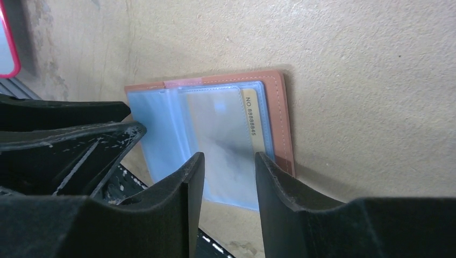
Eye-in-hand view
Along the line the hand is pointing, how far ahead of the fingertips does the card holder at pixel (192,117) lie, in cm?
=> 3.8 cm forward.
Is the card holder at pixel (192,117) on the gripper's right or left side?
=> Left!
